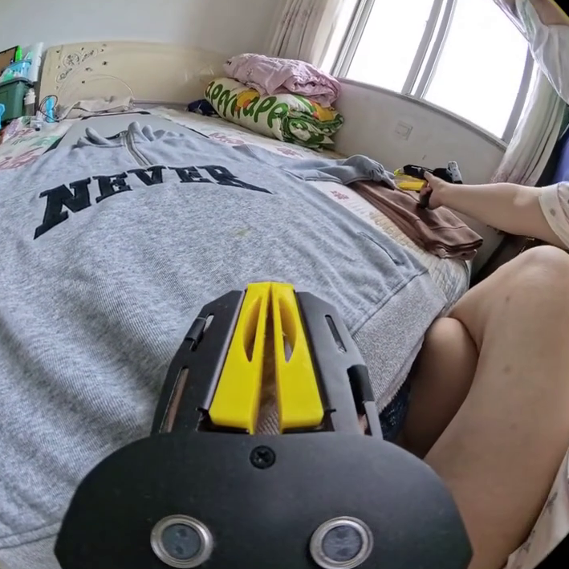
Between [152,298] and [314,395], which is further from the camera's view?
[152,298]

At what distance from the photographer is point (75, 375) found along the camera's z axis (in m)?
0.103

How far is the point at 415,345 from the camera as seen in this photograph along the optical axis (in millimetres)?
266

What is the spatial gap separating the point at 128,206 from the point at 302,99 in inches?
63.41

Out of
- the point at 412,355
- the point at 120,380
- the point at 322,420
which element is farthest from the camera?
the point at 412,355

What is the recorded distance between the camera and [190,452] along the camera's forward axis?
45mm

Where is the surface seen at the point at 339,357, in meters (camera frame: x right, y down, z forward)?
(0.021, 0.027, 0.081)

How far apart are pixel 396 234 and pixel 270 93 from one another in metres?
1.408

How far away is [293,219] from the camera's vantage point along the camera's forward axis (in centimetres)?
35.8

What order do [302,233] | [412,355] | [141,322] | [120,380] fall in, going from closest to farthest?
[120,380] → [141,322] → [412,355] → [302,233]

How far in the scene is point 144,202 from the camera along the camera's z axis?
26.8 cm

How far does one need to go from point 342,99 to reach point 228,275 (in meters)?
2.042

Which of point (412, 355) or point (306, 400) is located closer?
point (306, 400)

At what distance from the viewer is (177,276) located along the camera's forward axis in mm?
198

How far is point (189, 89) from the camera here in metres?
1.680

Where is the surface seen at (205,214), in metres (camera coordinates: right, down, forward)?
(-0.110, -0.097, 0.293)

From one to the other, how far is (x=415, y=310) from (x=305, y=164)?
618mm

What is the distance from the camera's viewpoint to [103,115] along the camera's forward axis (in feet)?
3.160

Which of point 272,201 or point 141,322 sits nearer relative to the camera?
point 141,322

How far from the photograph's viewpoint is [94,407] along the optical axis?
3.84 inches

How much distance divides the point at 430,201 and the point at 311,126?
1.241 metres

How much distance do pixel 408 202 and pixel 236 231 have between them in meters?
0.686

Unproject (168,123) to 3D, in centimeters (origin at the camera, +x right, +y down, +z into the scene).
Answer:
(-54.8, -78.0, 83.3)
